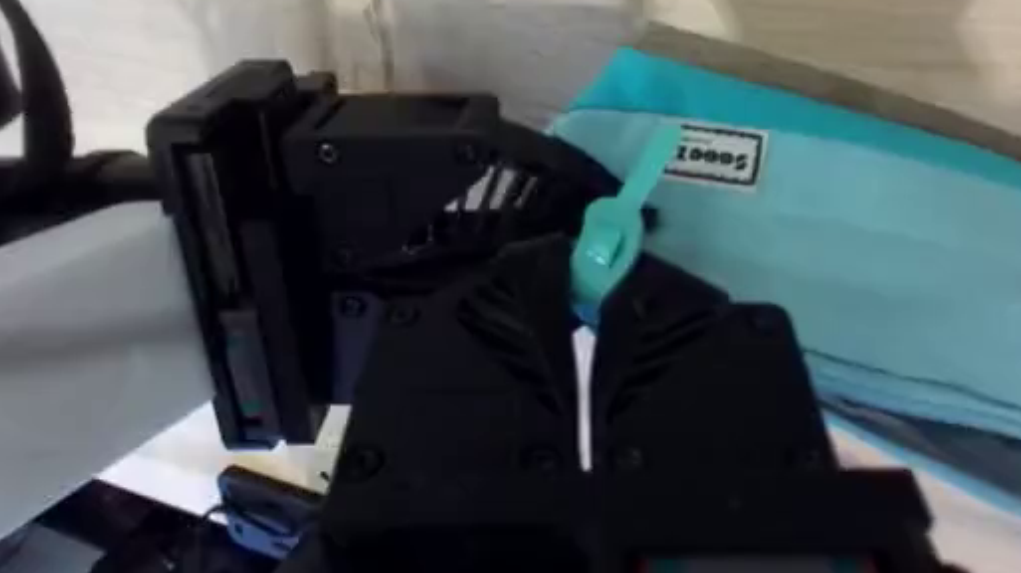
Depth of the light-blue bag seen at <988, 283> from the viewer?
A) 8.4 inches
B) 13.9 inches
A

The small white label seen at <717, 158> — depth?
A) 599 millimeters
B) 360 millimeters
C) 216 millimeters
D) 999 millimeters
C

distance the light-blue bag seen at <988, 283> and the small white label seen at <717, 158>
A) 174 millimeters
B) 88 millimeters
B

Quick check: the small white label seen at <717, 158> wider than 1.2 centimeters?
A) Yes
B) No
A

